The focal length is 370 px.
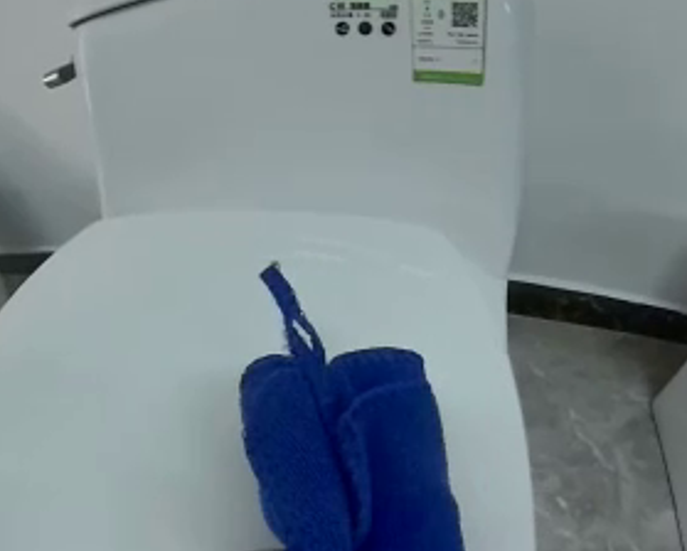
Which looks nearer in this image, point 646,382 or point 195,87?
point 195,87

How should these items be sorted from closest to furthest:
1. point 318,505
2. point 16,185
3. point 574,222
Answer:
point 318,505
point 574,222
point 16,185

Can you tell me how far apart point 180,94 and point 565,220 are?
2.059 ft

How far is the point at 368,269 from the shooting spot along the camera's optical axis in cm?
20.8

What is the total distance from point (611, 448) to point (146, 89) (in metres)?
0.835

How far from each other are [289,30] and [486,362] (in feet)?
0.872

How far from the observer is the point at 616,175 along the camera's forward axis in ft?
1.836

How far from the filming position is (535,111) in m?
0.542

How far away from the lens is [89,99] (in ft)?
0.995

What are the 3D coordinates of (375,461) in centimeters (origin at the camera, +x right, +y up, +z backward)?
(1.0, -5.6, -10.2)

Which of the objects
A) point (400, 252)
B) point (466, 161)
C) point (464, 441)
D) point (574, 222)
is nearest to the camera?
point (464, 441)

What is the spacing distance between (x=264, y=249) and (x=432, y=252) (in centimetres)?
9.9

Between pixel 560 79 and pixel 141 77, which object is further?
pixel 560 79

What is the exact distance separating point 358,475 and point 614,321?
86.4 cm

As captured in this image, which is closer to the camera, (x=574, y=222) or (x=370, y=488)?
(x=370, y=488)

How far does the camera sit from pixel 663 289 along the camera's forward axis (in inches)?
25.52

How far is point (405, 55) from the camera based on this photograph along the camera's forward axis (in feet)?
0.840

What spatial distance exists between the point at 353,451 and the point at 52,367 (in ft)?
0.639

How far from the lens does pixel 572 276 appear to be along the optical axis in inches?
27.23

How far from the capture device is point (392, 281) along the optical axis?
200 mm

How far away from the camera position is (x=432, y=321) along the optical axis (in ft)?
0.591

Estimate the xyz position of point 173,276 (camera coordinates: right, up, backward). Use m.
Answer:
(-0.105, 0.002, -0.221)

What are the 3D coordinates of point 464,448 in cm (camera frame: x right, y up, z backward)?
(4.9, -6.8, -13.3)
